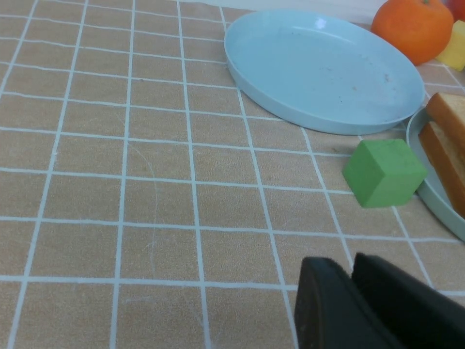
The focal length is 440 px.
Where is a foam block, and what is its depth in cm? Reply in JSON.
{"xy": [382, 172], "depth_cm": 28.7}
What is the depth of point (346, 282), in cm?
10.0
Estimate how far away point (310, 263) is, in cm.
10.9
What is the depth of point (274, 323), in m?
0.238
